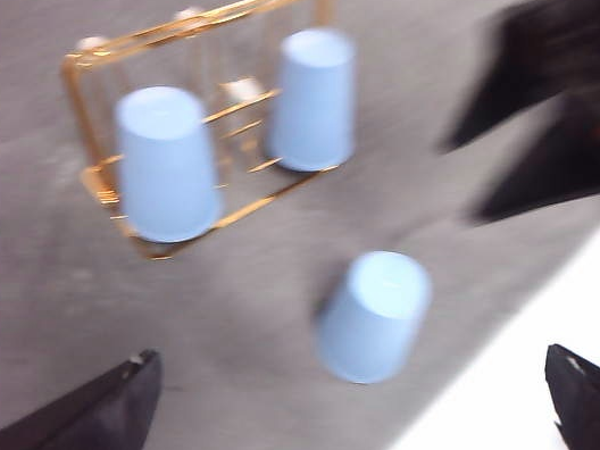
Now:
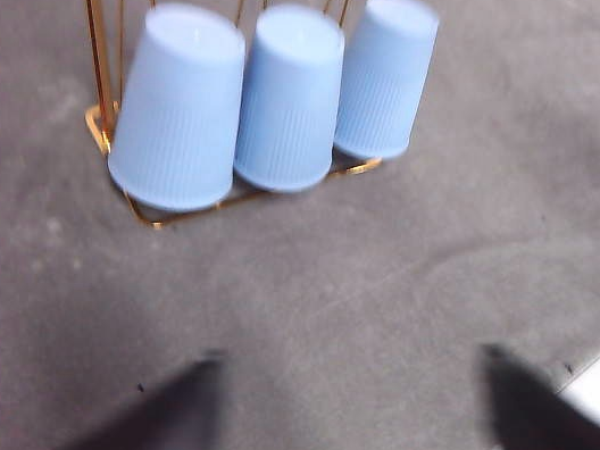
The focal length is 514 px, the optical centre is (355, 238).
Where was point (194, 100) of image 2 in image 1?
[170, 167]
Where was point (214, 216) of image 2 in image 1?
[206, 241]
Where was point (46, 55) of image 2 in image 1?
[38, 128]
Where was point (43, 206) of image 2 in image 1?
[69, 260]
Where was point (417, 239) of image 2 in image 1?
[378, 226]
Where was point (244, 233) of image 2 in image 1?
[233, 250]
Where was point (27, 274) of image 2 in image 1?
[70, 318]
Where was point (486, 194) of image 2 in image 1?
[434, 173]
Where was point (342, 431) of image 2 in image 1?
[336, 393]
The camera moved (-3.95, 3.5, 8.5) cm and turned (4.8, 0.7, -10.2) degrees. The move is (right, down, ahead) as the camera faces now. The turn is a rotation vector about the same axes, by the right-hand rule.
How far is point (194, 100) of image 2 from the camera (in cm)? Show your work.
In image 1: (170, 167)
Lens distortion: small
Corrected for the turn = (170, 167) rotated by (-4.8, -0.7, 10.2) degrees = (177, 178)
Parallax in y = 178 − 100 = 78 px
Pixels from centre = 178 − 238 = -60 px
Depth = (focal length × move down − pixels from centre × move ahead) ÷ parallax = (514 × 3.5 − (-60) × 8.5) ÷ 78 = (1799 − (-510)) ÷ 78 = 2309 ÷ 78 = 29.6 cm
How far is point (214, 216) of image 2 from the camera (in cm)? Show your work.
In image 1: (206, 241)
Lens distortion: small
Corrected for the turn = (206, 241) rotated by (-4.8, -0.7, 10.2) degrees = (197, 257)
Parallax in y = 257 − 216 = 41 px
Pixels from centre = 257 − 238 = 19 px
Depth = (focal length × move down − pixels from centre × move ahead) ÷ parallax = (514 × 3.5 − 19 × 8.5) ÷ 41 = (1799 − 161.5) ÷ 41 = 1637.5 ÷ 41 = 39.9 cm
